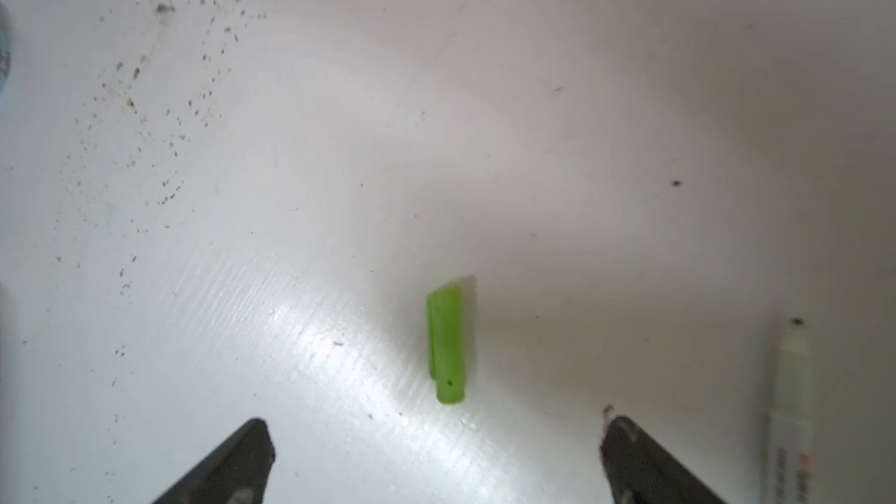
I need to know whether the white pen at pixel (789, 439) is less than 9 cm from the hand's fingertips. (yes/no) No.
